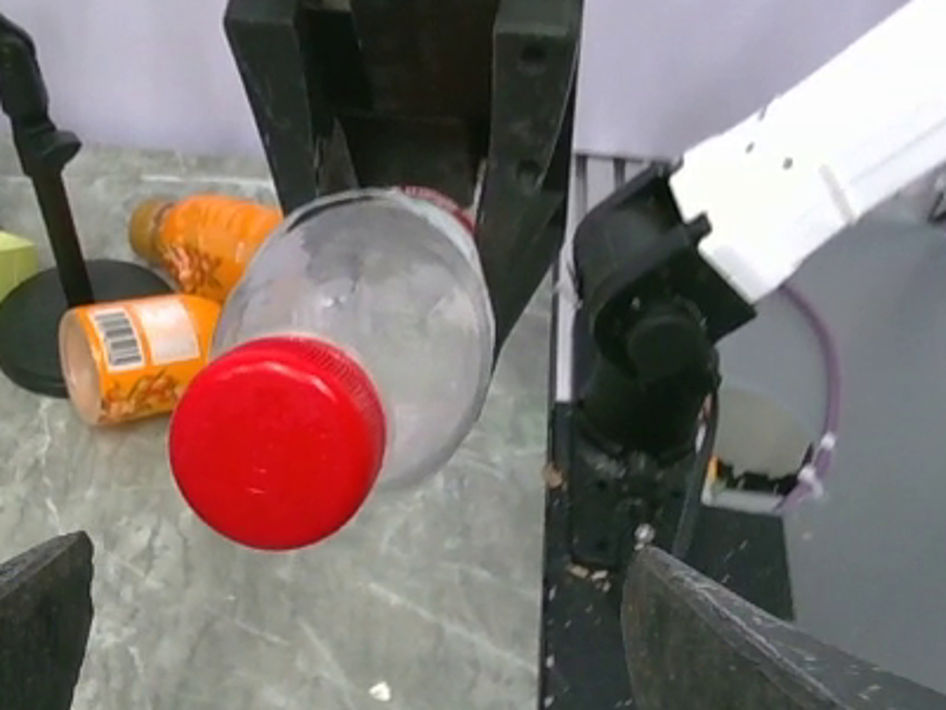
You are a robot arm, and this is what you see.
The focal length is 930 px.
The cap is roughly 3.0 centimeters across.
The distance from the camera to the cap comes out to 13.3 centimeters.
